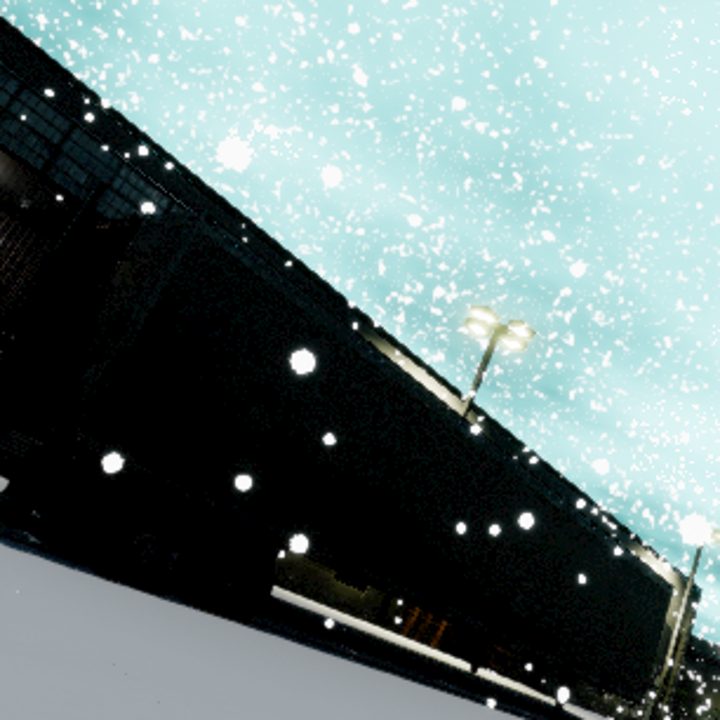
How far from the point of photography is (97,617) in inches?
225

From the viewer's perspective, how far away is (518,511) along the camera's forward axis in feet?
43.2

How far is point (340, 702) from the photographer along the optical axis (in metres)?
6.58

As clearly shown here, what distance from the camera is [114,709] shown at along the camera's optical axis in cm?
355

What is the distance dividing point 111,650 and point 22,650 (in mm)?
921

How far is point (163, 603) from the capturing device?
27.1 feet

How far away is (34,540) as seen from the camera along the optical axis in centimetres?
829

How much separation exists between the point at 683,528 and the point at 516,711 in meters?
12.9

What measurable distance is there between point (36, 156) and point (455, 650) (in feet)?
58.9

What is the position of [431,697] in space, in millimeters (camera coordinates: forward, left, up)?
(10402, -1070, -4630)

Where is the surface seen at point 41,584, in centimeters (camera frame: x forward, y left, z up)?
(615, 239, -172)

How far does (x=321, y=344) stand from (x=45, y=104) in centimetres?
1061

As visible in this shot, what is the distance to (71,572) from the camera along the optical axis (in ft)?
24.8

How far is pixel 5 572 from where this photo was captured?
6004mm

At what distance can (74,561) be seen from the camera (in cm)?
855

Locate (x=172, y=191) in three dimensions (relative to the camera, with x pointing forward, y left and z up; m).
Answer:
(18.56, 4.31, 4.05)
